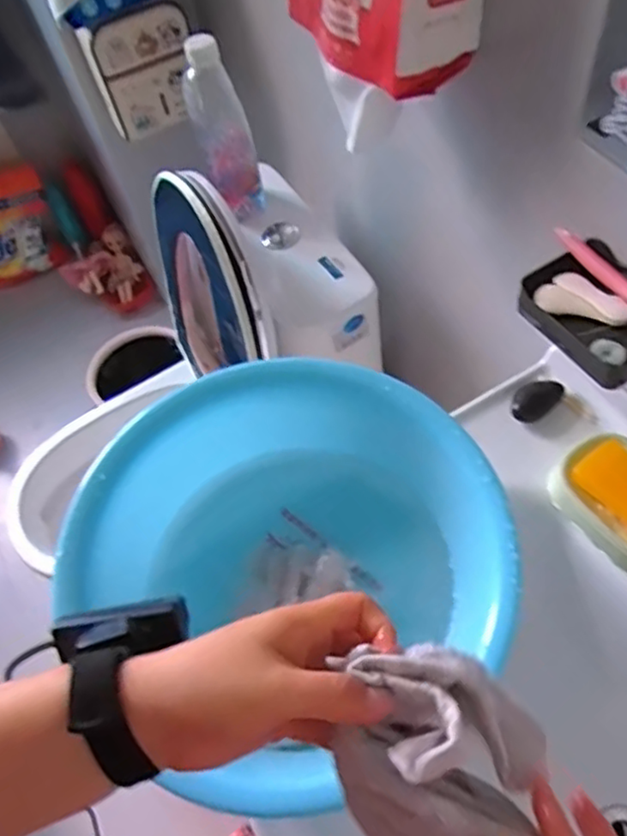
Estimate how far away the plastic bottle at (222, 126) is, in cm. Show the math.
Edge pixels: (188, 36), (252, 213)
Real size ≈ 27.8 cm
Apparent size = √((252 − 188)² + (213 − 36)²) = 188 px
Focal length ≈ 660 px
Depth = focal length × real size ÷ apparent size = 660 × 27.8 ÷ 188 = 97.6 cm
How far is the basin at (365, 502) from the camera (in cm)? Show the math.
Edge pixels: (56, 588), (520, 588)
Real size ≈ 39.5 cm
Apparent size = 520 − 56 = 464 px
Depth = focal length × real size ÷ apparent size = 660 × 39.5 ÷ 464 = 56.2 cm
